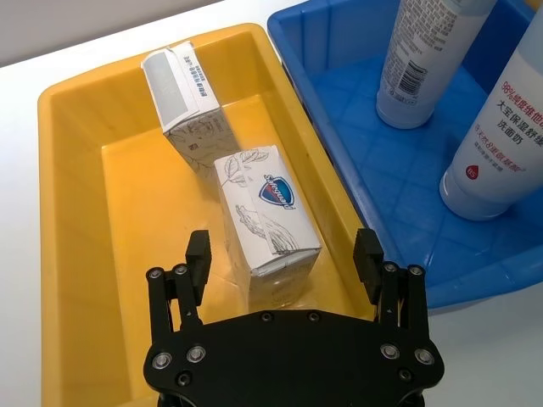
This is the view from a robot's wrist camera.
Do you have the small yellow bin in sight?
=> Yes
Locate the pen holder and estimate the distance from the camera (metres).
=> This image doesn't seem to have a pen holder in it.
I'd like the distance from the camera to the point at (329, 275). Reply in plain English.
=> Depth: 0.238 metres.
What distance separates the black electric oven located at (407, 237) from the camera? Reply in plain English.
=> No black electric oven in view, so I can't say.
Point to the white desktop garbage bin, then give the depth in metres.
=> I'd need a view that shows the white desktop garbage bin, and this one doesn't.
